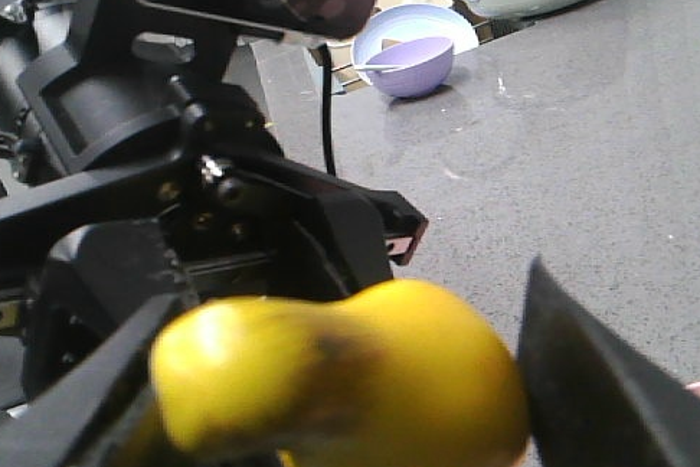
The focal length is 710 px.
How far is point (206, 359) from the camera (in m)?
0.07
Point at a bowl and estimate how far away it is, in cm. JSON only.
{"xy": [425, 58], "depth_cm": 102.9}
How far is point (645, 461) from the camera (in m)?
0.07
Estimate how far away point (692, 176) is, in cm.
59.1
